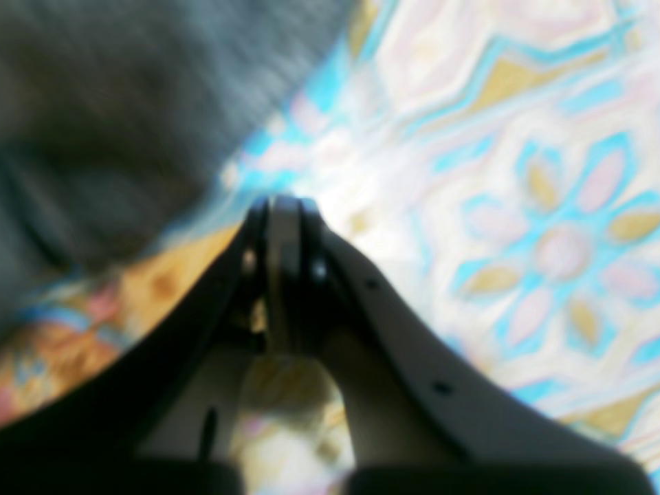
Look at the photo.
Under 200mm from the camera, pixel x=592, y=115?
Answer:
yes
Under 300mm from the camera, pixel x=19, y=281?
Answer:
yes
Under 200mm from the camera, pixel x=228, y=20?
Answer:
yes
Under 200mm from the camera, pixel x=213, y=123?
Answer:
yes
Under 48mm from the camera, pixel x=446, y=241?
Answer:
no
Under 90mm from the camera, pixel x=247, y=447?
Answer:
no
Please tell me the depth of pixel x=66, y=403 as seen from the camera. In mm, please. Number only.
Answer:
48
